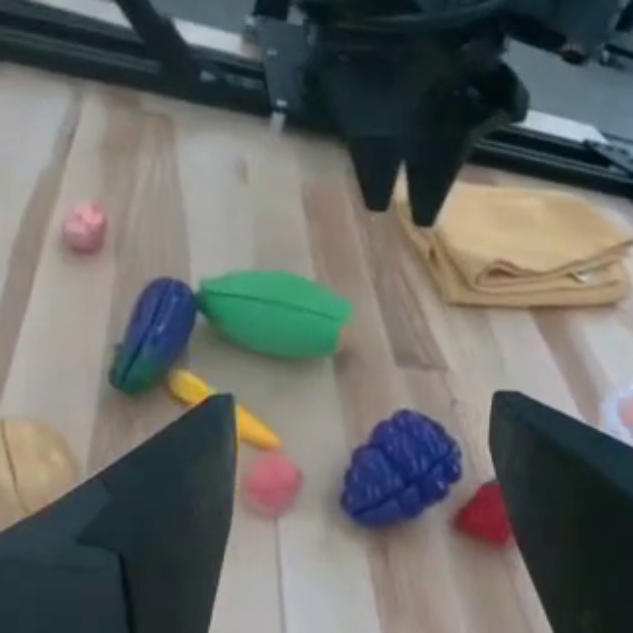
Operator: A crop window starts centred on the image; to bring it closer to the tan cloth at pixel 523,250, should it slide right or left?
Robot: right
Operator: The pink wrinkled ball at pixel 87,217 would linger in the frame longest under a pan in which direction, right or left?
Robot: left
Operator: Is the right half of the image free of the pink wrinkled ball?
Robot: yes
